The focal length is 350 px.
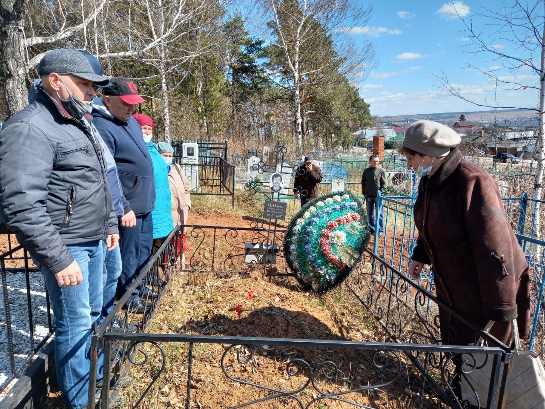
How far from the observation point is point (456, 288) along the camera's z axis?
199 cm

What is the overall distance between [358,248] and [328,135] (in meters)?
26.1

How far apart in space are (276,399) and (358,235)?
65.2 inches

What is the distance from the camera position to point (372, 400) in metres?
2.17

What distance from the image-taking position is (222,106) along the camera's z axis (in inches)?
941

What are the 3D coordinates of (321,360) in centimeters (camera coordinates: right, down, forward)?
(34, 110, 247)

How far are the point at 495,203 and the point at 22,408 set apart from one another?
257cm

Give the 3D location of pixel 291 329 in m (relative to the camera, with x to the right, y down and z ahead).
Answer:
(0.15, 1.02, 2.85)

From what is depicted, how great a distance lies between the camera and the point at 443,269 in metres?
2.06

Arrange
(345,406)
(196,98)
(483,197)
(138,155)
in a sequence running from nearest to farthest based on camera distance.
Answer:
(483,197), (345,406), (138,155), (196,98)

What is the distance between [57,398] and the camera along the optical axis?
2.01 metres

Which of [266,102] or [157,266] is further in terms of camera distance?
[266,102]

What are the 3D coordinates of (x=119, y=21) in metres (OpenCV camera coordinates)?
(-5.23, -6.28, 11.99)

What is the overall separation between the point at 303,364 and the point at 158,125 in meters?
20.8

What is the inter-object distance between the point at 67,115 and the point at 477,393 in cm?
248

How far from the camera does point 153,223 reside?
3.49m

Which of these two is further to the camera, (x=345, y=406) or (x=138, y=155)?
(x=138, y=155)

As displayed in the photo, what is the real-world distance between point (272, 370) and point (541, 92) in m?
5.21

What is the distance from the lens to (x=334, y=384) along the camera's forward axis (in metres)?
2.25

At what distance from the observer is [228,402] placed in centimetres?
204

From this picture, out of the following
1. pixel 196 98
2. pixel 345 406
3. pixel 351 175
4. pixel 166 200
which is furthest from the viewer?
pixel 196 98

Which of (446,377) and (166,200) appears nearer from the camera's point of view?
(446,377)

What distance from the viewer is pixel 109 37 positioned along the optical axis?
42.6 ft
